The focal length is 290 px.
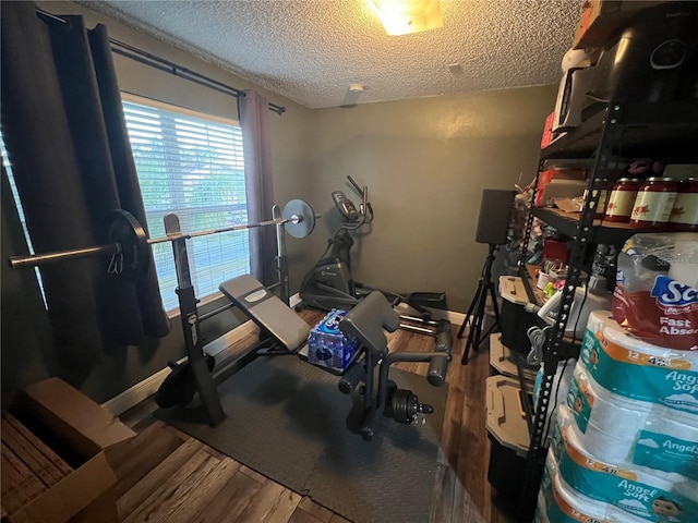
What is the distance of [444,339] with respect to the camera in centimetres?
168

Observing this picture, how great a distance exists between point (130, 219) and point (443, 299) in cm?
262

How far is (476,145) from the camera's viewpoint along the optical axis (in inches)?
104

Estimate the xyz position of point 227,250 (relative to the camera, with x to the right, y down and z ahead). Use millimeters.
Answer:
(-1059, -100, 2541)

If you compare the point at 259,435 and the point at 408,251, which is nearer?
the point at 259,435

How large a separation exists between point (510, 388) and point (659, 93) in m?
1.35

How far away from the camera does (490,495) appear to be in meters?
1.33

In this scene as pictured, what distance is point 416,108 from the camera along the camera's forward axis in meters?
2.76

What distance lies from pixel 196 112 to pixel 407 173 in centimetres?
189

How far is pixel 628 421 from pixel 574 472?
0.77ft

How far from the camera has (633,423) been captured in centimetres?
78

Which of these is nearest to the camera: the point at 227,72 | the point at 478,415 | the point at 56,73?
the point at 56,73

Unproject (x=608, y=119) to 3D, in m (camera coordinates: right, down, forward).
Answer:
(0.68, -0.37, 0.76)

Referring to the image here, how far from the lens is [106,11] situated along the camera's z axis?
152cm

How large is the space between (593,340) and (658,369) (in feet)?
0.48

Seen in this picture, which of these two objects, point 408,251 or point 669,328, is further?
point 408,251

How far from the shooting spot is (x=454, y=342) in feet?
8.70

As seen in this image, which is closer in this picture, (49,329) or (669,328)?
(669,328)

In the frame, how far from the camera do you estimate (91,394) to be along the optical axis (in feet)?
5.43

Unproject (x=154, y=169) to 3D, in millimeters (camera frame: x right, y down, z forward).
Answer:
(-1269, -601, 1901)

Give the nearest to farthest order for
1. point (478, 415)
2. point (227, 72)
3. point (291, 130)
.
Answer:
point (478, 415) < point (227, 72) < point (291, 130)

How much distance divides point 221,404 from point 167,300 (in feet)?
2.75

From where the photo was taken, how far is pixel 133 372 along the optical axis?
186 centimetres
